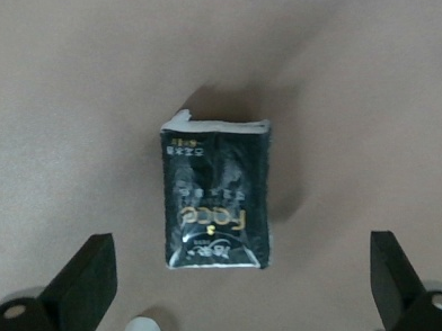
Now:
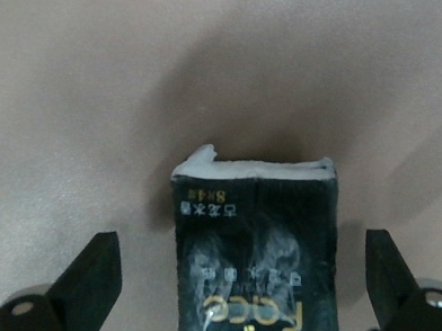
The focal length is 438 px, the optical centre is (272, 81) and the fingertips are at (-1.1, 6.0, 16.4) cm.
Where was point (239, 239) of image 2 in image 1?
[205, 170]
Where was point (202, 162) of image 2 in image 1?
[181, 121]
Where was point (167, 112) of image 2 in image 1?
[156, 85]
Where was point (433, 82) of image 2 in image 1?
[348, 52]
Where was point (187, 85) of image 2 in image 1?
[171, 65]
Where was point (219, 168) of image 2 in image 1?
[192, 125]
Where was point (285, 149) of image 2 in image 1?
[238, 111]
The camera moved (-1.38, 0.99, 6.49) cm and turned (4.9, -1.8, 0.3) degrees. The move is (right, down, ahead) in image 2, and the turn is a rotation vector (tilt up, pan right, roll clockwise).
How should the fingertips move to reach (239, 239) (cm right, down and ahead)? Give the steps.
In image 1: (205, 170)
Lens distortion: small
Without the rotation = (205, 170) rotated by (-4.9, 1.8, -0.3) degrees = (218, 210)
Shift in y = 210 − 239 = -29 px
Pixels from centre = 210 − 81 = 129 px
Depth = (focal length × move down − pixels from centre × move ahead) ÷ shift = (438 × 0.99 − 129 × 6.49) ÷ (-29) = (433.62 − 837.21) ÷ (-29) = -403.59 ÷ (-29) = 13.9 cm
Right of the camera = (x − centre x) × depth ÷ focal length = (239 − 272) × 13.9 ÷ 438 = -1.0 cm
Down from the camera = (y − centre y) × depth ÷ focal length = (239 − 81) × 13.9 ÷ 438 = 5.0 cm
From the fingertips = (right, down, depth) − fingertips = (-1.0, 5.0, 13.9) − (-1.1, 6.0, 16.4) = (0.1, -1.0, -2.5) cm
Would the fingertips close on that exact spot? maybe
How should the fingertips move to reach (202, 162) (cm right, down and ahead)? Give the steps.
In image 1: (181, 121)
Lens distortion: small
Without the rotation = (181, 121) rotated by (-4.9, 1.8, -0.3) degrees = (195, 159)
Shift in x = 195 − 202 = -7 px, too small to triangulate
Estimated depth ≈ 14.8 cm
Right of the camera = (x − centre x) × depth ÷ focal length = (202 − 272) × 14.8 ÷ 438 = -2.4 cm
Down from the camera = (y − centre y) × depth ÷ focal length = (162 − 81) × 14.8 ÷ 438 = 2.7 cm
From the fingertips = (right, down, depth) − fingertips = (-2.4, 2.7, 14.8) − (-1.1, 6.0, 16.4) = (-1.3, -3.3, -1.6) cm
Would the fingertips close on that exact spot? no
